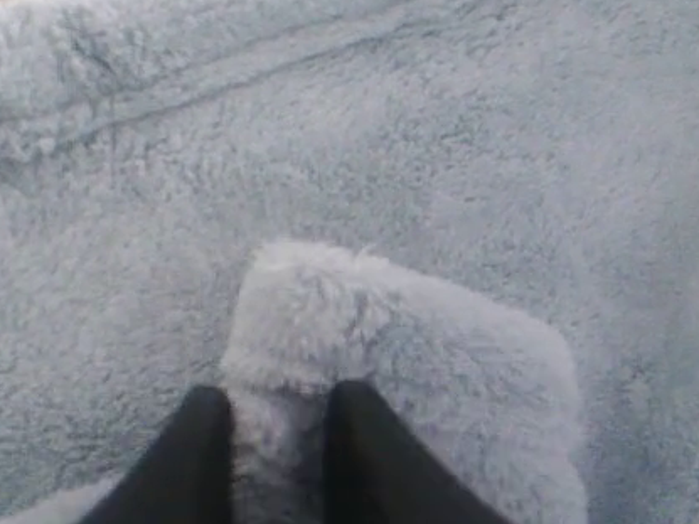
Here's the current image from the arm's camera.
Question: How far back is the spot at pixel (x=657, y=122) relative to the spot at pixel (x=201, y=184), as seen by the camera? I need it in cm.
Answer: roughly 3.6 cm

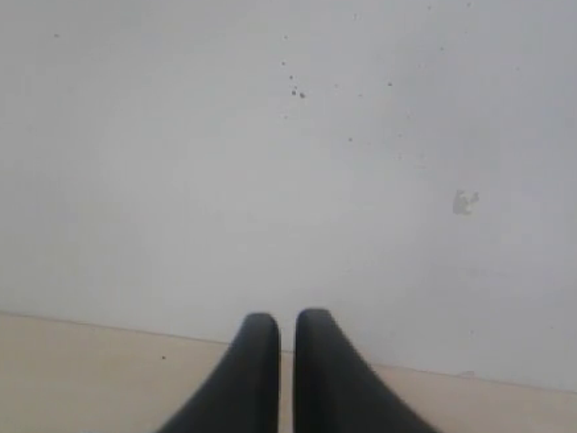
Question: How far back is the spot at pixel (x=431, y=147) relative to the spot at pixel (x=275, y=355), as seen by the camera? I need it in cm.
Answer: roughly 62.1 cm

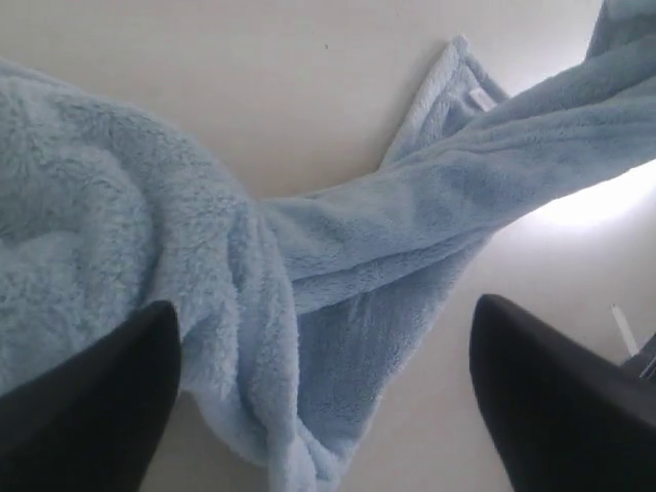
Question: How far back is the spot at pixel (x=200, y=81) relative to the spot at pixel (x=640, y=434), as seen by the camera? I need it in cm.
Answer: roughly 23.7 cm

